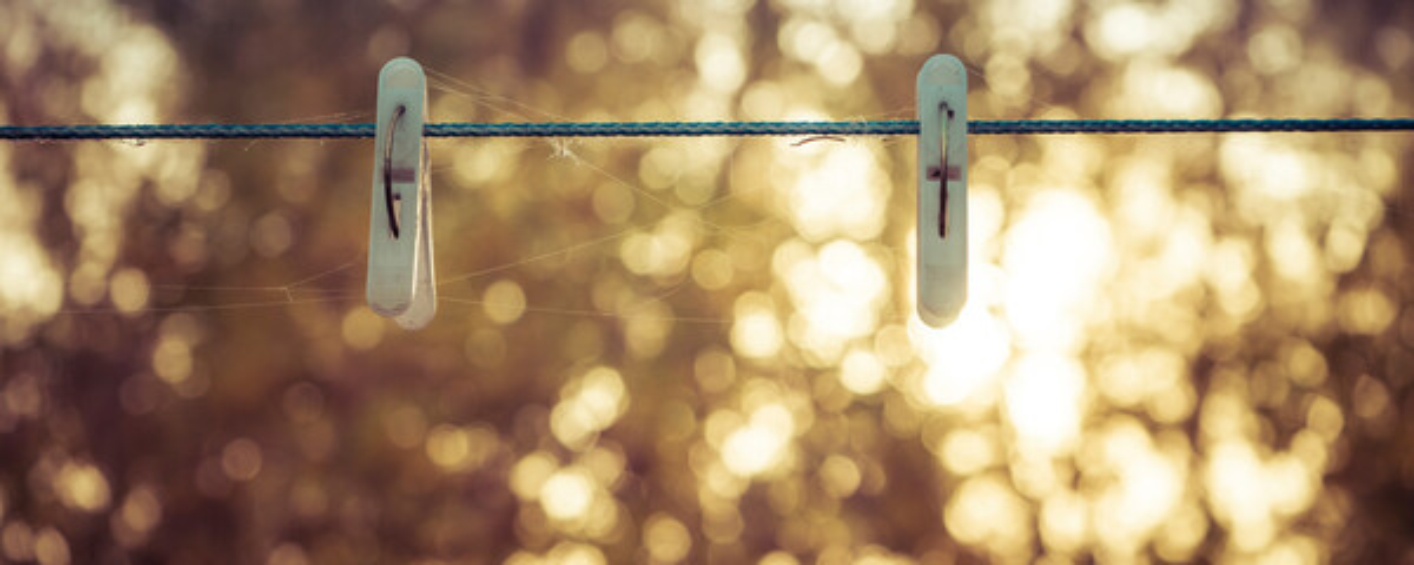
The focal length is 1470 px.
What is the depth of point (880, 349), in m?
0.517
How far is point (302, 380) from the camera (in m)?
0.520
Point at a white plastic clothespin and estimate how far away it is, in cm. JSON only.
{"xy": [401, 201], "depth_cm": 40.4}
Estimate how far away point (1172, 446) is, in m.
0.514
